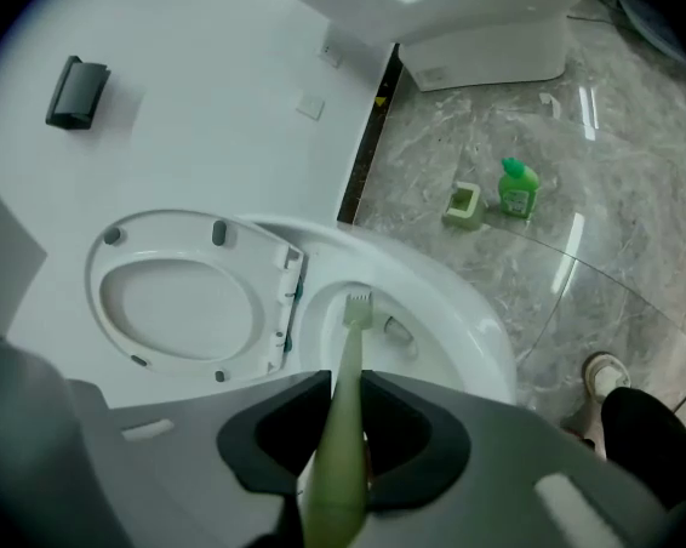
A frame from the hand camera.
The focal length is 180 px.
Q: Find the depth of the spot at pixel (304, 323). I need it in mm.
A: 367
Q: So how far away from us is the spot at pixel (204, 331) in this picture in mm?
A: 310
Q: Please give distance of the spot at pixel (298, 204) from the small box near (463, 200). I need it in mm.
A: 548
Q: So how far is the spot at pixel (331, 155) from the spot at pixel (304, 323) in mm?
A: 621
